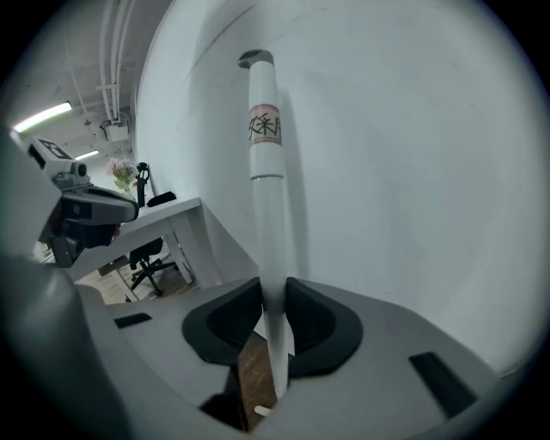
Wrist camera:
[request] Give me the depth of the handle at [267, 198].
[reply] I'd say 8.3 centimetres.
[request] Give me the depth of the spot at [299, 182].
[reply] I'd say 14.0 centimetres.
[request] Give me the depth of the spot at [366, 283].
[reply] I'd say 13.2 centimetres.
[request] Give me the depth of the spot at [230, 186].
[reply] I'd say 21.5 centimetres.
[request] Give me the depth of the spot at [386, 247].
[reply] I'd say 10.7 centimetres.
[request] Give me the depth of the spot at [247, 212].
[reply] I'd say 21.4 centimetres.
